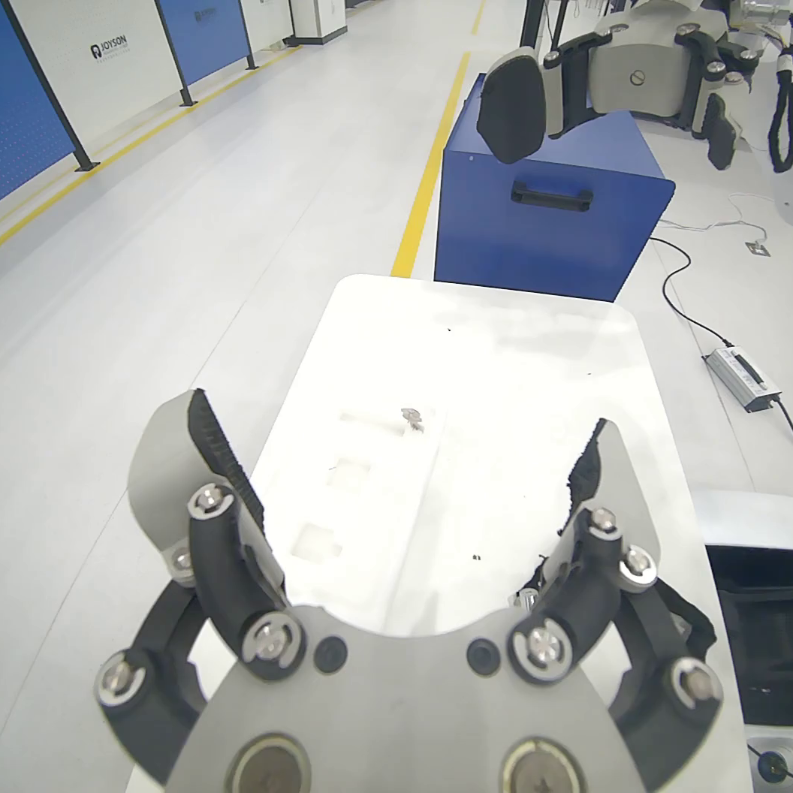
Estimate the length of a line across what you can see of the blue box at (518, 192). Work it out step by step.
Physical span ~ 40.6 cm
Edge pixels: (441, 172), (653, 227)
Apparent span = sqrt((653 - 441)**2 + (227 - 172)**2) = 219 px
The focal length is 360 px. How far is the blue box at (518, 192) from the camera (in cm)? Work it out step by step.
Distance from the camera = focal length * physical span / apparent span = 360 * 40.6 / 219 = 66.7 cm
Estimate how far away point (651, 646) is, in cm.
6.6
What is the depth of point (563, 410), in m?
0.561
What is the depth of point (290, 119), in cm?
297.8
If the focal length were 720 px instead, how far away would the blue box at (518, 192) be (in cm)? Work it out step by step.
Distance from the camera = focal length * physical span / apparent span = 720 * 40.6 / 219 = 133.5 cm
